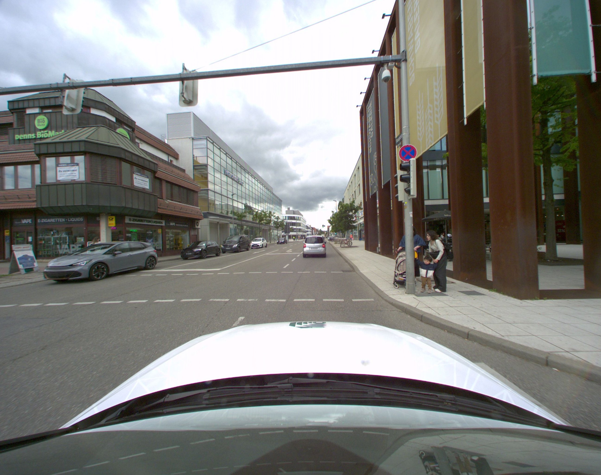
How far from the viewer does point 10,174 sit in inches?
617

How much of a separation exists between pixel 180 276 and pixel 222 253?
13287 millimetres

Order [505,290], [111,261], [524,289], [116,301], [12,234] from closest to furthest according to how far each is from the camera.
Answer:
[524,289] < [505,290] < [116,301] < [111,261] < [12,234]

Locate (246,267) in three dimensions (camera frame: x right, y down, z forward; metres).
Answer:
(-2.89, 1.54, 11.10)

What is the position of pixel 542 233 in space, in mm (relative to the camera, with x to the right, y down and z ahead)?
(12240, -120, 11587)

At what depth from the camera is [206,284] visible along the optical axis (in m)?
7.52

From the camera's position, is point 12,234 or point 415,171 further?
point 12,234

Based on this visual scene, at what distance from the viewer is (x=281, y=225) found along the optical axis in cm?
6544

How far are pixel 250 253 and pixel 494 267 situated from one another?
17.8 metres

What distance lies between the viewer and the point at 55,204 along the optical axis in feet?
45.1

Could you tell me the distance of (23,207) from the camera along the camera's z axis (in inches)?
552

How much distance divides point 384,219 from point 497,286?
33.2 ft

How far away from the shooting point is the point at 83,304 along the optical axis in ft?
18.0

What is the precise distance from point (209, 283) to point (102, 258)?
5.59 m

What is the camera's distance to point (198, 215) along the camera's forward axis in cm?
2395

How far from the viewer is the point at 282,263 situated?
39.9 feet

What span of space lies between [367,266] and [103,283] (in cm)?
1031

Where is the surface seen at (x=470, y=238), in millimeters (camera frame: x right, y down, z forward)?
(4926, 71, 6670)

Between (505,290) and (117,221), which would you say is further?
(117,221)

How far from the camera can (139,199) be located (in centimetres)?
1619

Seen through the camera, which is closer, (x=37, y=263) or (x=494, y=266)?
(x=494, y=266)

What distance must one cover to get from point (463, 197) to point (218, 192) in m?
36.0

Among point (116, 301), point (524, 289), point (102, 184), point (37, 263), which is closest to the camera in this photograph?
point (524, 289)
